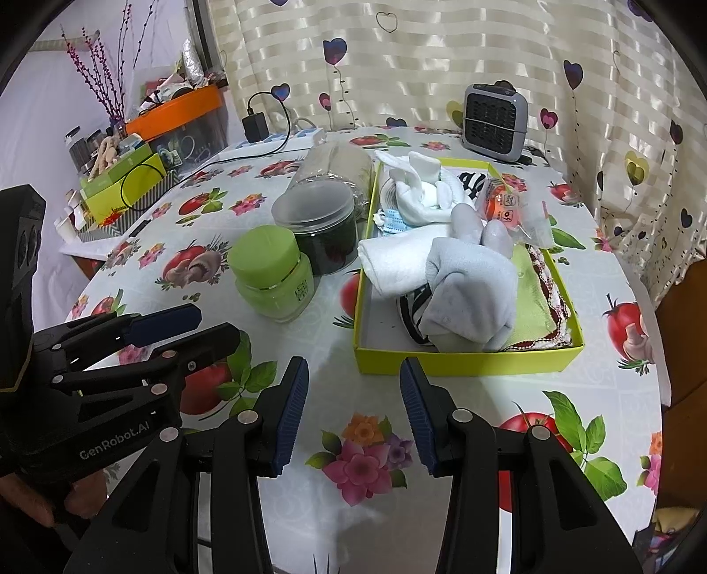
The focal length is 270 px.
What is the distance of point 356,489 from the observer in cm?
12.7

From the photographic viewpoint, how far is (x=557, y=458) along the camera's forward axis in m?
0.05

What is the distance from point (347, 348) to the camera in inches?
7.50

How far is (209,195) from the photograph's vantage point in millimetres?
416

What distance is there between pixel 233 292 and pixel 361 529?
0.730ft

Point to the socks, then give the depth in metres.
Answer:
[469, 287], 0.132 metres

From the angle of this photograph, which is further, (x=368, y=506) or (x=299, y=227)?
(x=299, y=227)

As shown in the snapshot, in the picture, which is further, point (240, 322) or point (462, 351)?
point (240, 322)

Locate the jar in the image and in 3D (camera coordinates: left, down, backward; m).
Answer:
[272,272], at (0.052, -0.016, -0.173)

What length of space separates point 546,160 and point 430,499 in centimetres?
58.9

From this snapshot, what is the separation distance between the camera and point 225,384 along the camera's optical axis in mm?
180

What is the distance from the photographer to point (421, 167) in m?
0.18

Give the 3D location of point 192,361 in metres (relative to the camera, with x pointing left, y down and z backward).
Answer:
(0.077, 0.032, -0.113)

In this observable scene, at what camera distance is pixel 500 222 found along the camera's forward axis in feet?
0.42

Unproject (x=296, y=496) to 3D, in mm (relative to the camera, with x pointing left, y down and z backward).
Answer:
(32, 117, -126)

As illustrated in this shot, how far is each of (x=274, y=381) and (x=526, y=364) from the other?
0.17 metres

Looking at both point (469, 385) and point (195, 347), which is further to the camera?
point (469, 385)

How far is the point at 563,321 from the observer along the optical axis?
0.442 feet

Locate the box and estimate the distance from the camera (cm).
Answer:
[464, 360], 14.5 cm

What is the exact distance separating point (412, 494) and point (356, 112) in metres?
0.68
